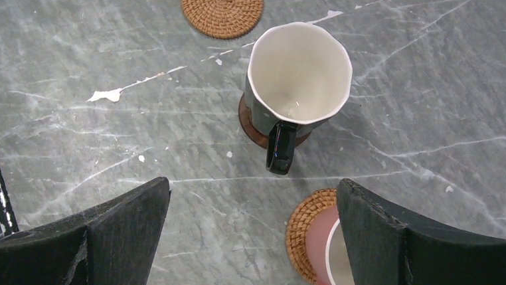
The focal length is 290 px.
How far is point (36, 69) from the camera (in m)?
0.318
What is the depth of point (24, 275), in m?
0.060
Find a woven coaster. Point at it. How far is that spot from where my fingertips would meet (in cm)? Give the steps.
Where the fingertips would meet: at (252, 185), depth ≈ 14.9 cm
Woven coaster: at (222, 12), depth ≈ 35.0 cm
Forward = object depth − fingertip depth = 35.0 − 14.9 = 20.1 cm
Right of the fingertips ≈ -4.5 cm
Down from the fingertips ≈ -18.5 cm
Distance = √(forward² + right² + down²) = √(20.1² + (-4.5)² + (-18.5)²) = 27.7 cm
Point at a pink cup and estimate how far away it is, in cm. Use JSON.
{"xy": [325, 247], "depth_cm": 20.9}
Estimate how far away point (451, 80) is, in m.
0.374
